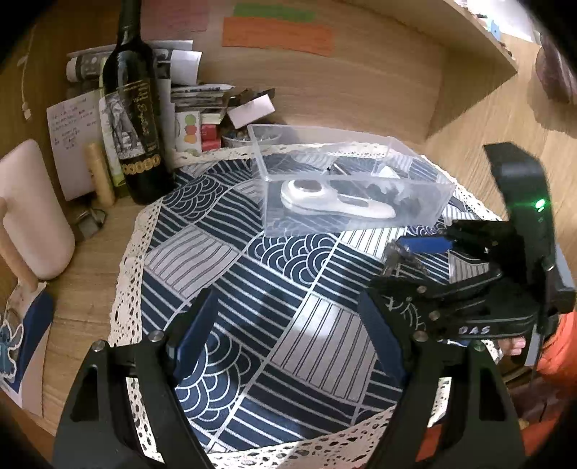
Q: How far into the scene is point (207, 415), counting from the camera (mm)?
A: About 98mm.
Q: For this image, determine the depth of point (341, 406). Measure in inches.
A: Point (341, 406) sits about 4.4in away.
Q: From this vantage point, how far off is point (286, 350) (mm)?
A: Approximately 143mm.
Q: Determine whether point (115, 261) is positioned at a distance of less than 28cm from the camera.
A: Yes
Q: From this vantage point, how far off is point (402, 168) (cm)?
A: 33.1cm from the camera.
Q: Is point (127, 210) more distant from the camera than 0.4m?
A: No
